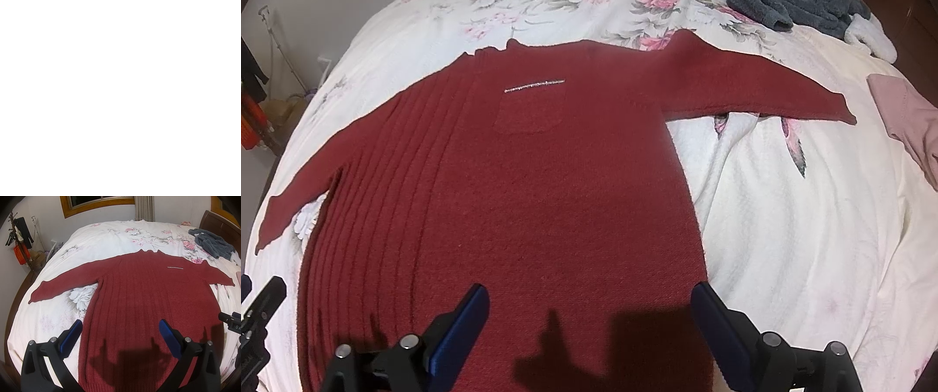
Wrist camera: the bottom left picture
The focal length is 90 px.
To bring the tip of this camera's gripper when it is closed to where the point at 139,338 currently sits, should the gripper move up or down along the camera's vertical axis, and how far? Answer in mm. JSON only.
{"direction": "down", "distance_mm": 62}

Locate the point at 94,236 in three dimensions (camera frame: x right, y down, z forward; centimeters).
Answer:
(-23.1, -51.3, 67.2)

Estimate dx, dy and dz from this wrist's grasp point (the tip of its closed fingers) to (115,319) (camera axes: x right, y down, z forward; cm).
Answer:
(-1.4, 2.4, 9.1)

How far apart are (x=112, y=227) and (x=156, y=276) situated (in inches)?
33.68

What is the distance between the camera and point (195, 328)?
0.182 m

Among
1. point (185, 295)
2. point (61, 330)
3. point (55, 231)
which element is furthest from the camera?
point (55, 231)

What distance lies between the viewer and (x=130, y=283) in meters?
0.305

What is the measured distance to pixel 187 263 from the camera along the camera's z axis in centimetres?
36.6

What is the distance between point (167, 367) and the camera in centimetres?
13.9

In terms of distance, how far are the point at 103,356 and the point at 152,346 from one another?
0.112 meters

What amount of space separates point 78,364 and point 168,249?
2.238ft

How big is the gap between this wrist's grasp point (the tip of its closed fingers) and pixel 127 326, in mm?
88

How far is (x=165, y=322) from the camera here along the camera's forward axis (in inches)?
3.91

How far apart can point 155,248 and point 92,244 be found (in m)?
0.436

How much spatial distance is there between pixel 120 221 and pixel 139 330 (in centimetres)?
126.5

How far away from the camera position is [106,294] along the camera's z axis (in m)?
0.277

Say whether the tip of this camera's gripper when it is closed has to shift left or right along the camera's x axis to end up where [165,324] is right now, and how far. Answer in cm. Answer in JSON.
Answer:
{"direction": "right", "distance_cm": 5.2}

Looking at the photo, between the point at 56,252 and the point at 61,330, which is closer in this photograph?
the point at 61,330

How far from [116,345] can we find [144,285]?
19.9 cm

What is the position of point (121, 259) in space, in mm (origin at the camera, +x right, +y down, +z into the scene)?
(1, -165, 410)

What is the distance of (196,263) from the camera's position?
37.8 centimetres

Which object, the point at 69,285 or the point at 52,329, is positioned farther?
the point at 69,285

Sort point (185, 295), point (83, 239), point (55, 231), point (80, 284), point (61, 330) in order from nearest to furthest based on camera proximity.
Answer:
1. point (61, 330)
2. point (185, 295)
3. point (80, 284)
4. point (83, 239)
5. point (55, 231)

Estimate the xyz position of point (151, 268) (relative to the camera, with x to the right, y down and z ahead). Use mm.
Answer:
(123, -108, 355)

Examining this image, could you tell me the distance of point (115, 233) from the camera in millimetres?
681

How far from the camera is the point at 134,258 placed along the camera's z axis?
40.9 centimetres

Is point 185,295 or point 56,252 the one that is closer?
point 185,295
